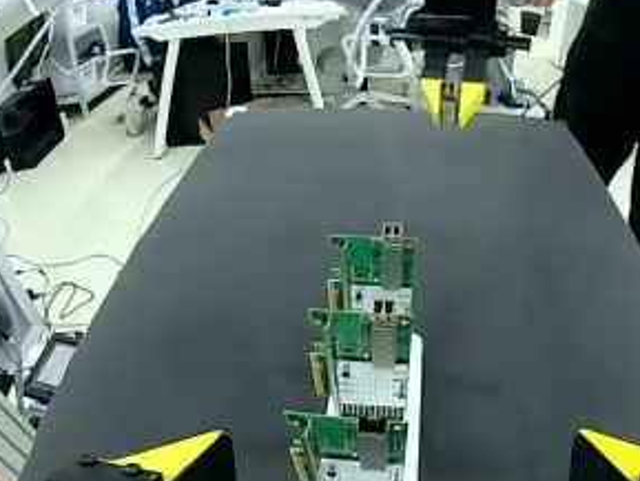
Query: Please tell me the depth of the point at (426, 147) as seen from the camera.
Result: 29.7 in
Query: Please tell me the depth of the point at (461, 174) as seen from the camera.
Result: 26.7 in
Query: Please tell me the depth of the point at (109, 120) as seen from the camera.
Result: 125.8 in
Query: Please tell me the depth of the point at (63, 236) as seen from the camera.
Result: 82.3 in
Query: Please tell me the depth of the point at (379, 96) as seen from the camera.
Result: 104.4 in
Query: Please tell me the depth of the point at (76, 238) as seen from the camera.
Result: 81.0 in
